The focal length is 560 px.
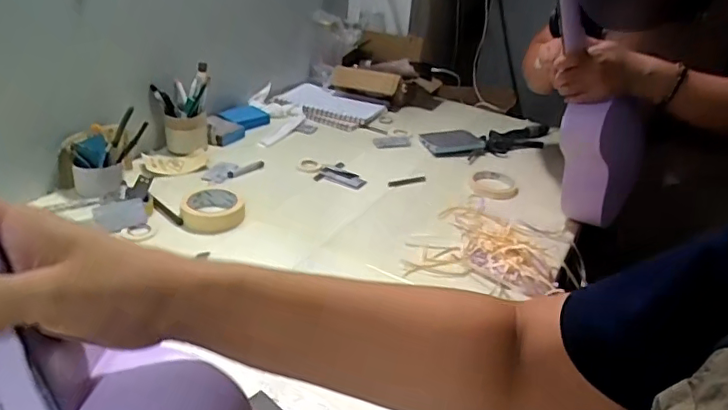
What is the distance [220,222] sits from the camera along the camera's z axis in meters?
0.887

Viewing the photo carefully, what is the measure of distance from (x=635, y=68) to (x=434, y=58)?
1.124m

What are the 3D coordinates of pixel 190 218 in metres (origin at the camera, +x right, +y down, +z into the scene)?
(-0.272, 0.021, 0.876)

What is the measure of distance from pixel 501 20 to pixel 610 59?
2.064 feet

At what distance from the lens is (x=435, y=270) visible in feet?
2.736

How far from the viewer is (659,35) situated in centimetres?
79.7

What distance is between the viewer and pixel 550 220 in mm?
961

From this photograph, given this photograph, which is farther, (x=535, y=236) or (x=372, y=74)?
(x=372, y=74)

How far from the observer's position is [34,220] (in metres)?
0.234

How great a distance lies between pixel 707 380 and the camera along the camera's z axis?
0.214 m

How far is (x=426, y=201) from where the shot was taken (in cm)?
99.7

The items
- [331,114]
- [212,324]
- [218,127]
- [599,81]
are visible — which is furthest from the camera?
[331,114]

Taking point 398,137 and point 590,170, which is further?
point 398,137

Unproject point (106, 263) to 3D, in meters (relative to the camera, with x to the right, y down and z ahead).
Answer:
(-0.110, 0.025, 0.238)

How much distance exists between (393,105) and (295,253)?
0.615 meters

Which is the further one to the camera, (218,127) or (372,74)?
(372,74)

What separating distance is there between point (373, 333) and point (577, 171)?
2.216 feet

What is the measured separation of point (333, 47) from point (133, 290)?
1197 mm

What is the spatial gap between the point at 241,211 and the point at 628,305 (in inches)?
28.41

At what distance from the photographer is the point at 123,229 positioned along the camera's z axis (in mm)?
848

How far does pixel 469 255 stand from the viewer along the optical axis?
860 millimetres

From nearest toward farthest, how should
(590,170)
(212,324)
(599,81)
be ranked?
(212,324)
(599,81)
(590,170)

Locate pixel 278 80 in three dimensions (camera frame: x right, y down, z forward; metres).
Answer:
(-0.227, -0.330, 1.480)
